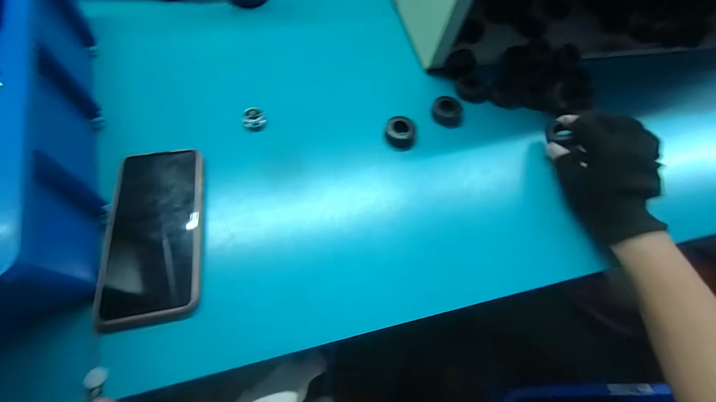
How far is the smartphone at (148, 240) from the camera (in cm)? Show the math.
Edge pixels: (154, 152), (146, 325)
Actual span across the line of sight ≈ 16.5 cm
Apparent span = √((154 - 146)² + (325 - 152)²) = 173 px
Focal length ≈ 300 px
Depth = focal length · actual span / apparent span = 300 · 16.5 / 173 = 28.6 cm
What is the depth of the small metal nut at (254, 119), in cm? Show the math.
Edge pixels: (242, 120), (267, 120)
Actual span across the line of sight ≈ 3.0 cm
Apparent span = 267 - 242 = 25 px
Depth = focal length · actual span / apparent span = 300 · 3.0 / 25 = 36.0 cm
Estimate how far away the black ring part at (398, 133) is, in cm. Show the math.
Edge pixels: (399, 115), (399, 150)
Actual span across the line of sight ≈ 4.2 cm
Apparent span = 150 - 115 = 35 px
Depth = focal length · actual span / apparent span = 300 · 4.2 / 35 = 36.0 cm
